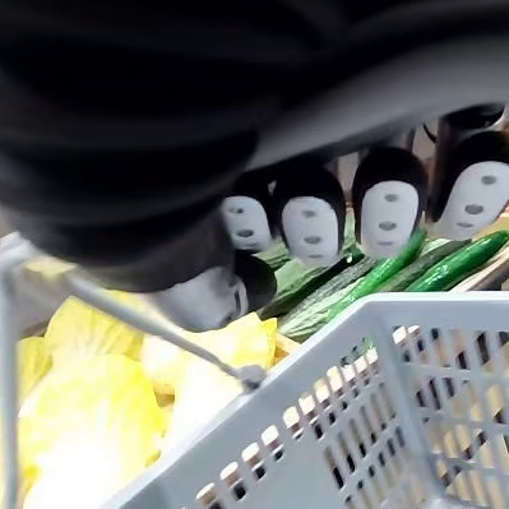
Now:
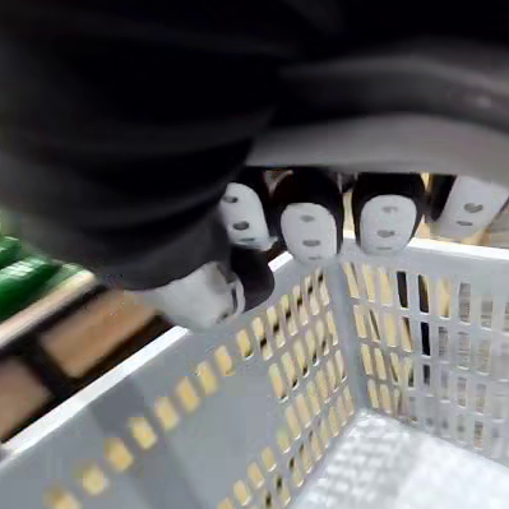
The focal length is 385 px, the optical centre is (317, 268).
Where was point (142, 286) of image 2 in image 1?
on the gripper
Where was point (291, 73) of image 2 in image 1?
on the gripper
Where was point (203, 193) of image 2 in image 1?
on the gripper
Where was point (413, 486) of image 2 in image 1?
out of view
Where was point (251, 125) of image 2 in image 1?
on the gripper
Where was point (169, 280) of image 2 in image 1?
on the gripper
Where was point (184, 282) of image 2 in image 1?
on the gripper
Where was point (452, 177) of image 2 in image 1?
on the gripper
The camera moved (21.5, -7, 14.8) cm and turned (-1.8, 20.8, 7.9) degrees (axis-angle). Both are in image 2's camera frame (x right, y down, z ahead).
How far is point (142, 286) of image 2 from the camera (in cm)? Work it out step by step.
Same point in image 1: it moves with the camera, so can't triangulate
Depth ≈ 8.0 cm
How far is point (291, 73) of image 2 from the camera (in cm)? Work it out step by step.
Same point in image 1: it moves with the camera, so can't triangulate
Depth ≈ 5.9 cm
